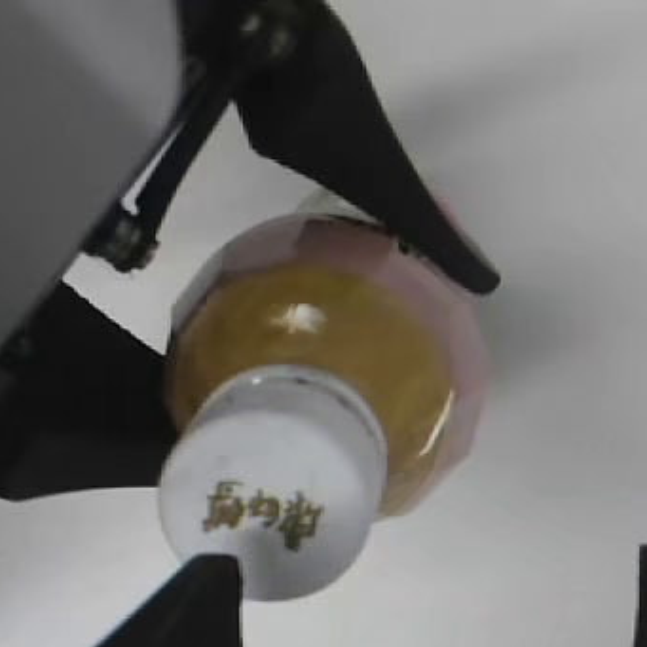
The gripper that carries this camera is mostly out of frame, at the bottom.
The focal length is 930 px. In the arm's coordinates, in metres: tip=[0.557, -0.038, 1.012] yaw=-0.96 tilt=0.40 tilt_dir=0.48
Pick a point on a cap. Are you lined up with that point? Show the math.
Cap: pixel (266, 515)
Going straight down, the gripper lands at: (399, 472)
Gap right in the image ≈ -0.024 m
Gap up in the image ≈ 0.013 m, ignoring height (the point only appears below the landing spot because of the viewpoint)
Image right, in the arm's axes = (cos(yaw), sin(yaw)) = (cos(-0.96), sin(-0.96)) = (0.574, -0.819)
Image up, in the arm's axes = (-sin(yaw), cos(yaw)) = (0.819, 0.574)
Move = gap right × image right + gap up × image up = -0.024 × (0.574, -0.819) + 0.013 × (0.819, 0.574) = (-0.003, 0.027) m
Goal = tip + move = (0.557, -0.038) + (-0.003, 0.027) = (0.554, -0.011) m
Distance to move = √((-0.003)² + 0.027²) = 0.027 m
Lined up (within 0.02 m)? 0.027 ≥ 0.02, so no
